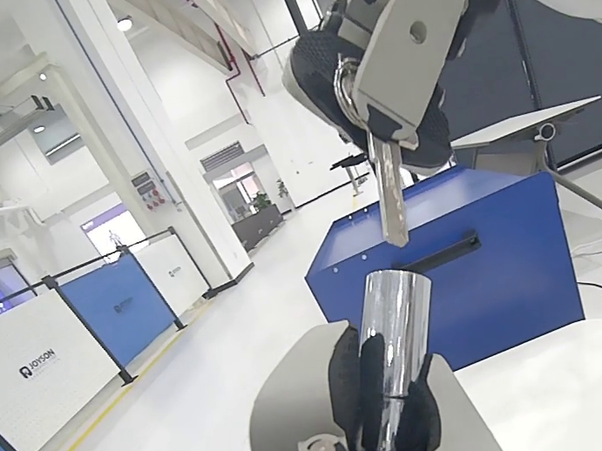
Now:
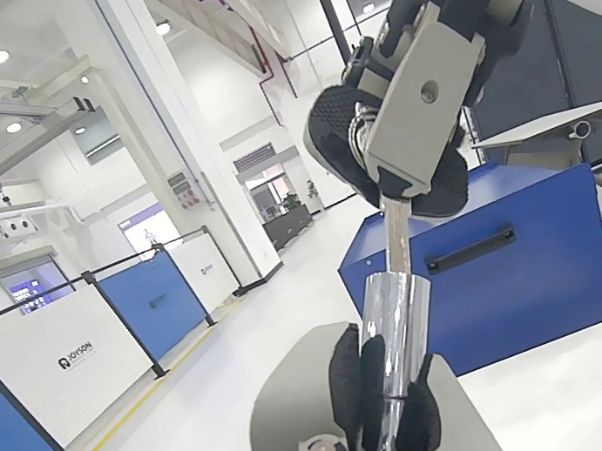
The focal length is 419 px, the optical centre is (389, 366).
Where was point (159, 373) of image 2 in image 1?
[127, 379]
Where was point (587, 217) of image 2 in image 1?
[549, 223]
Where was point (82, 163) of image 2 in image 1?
[41, 163]
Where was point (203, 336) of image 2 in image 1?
[172, 340]
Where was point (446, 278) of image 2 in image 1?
hidden
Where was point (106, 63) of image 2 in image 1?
[65, 60]
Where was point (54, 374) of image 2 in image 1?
[15, 384]
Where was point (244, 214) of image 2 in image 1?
[212, 214]
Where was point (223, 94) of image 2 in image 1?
[188, 91]
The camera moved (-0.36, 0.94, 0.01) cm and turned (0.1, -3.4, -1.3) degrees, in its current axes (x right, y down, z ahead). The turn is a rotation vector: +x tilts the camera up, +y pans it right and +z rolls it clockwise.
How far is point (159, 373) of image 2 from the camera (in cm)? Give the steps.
In image 1: (127, 379)
Lens distortion: small
Corrected for the turn = (127, 379) rotated by (-0.1, 3.4, 1.3) degrees = (160, 374)
Disparity in x = 160 - 159 = 1 px, too small to triangulate
Depth by eye ≈ 418.4 cm
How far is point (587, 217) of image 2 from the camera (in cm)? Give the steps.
In image 1: (549, 223)
Lens distortion: small
Corrected for the turn = (549, 223) rotated by (-0.1, 3.4, 1.3) degrees = (581, 224)
Disparity in y = 224 - 217 = 7 px, too small to triangulate
Depth by eye ≈ 61.8 cm
